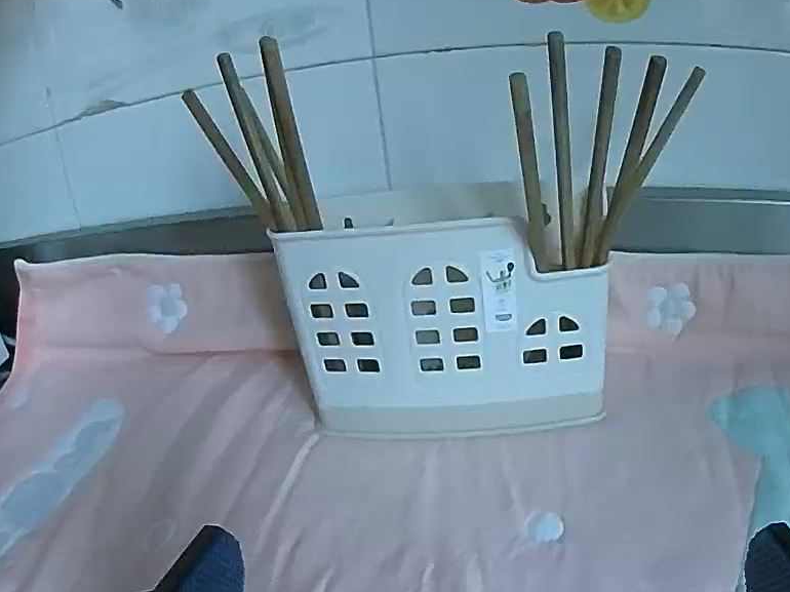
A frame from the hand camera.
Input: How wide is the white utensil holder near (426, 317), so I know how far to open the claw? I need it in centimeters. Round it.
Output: 19 centimeters
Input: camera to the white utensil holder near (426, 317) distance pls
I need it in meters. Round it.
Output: 0.36 meters
